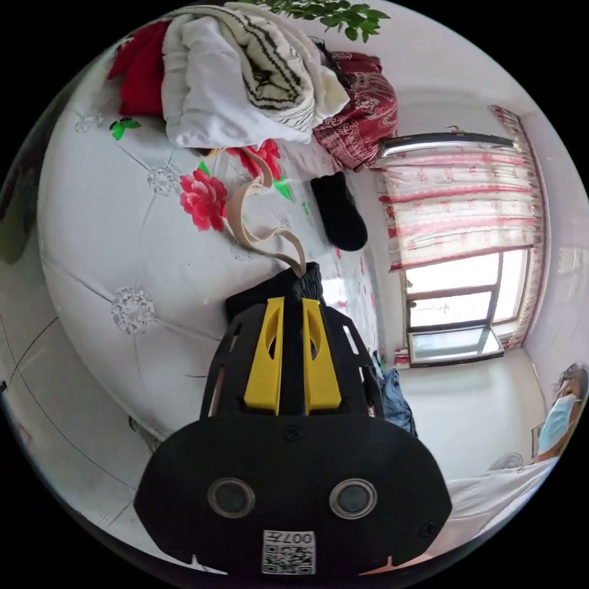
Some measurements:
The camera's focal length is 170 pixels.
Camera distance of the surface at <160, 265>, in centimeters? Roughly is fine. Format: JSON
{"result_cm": 11}
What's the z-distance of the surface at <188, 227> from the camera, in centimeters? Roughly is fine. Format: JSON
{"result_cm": 14}
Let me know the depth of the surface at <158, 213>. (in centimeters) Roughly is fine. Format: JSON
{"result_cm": 11}
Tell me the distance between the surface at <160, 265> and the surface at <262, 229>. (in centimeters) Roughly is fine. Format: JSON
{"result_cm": 16}
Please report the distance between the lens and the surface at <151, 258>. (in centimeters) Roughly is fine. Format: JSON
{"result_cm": 10}
